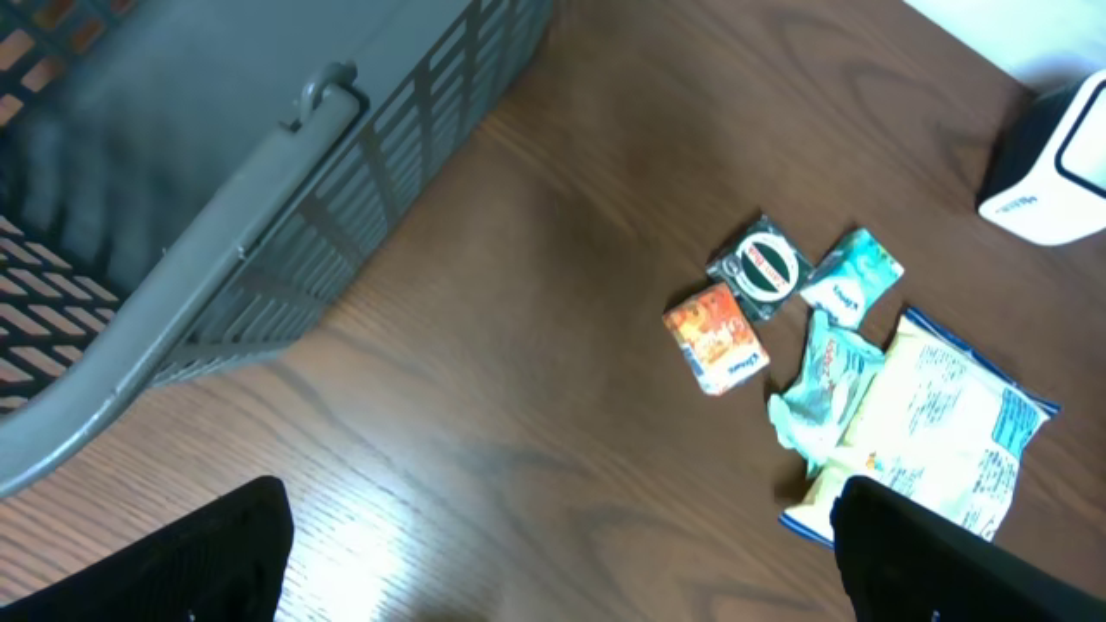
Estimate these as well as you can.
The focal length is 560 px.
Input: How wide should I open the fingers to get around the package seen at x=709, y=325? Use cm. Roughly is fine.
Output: Somewhere near 5 cm.
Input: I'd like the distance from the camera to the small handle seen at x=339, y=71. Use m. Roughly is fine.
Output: Its depth is about 0.16 m.
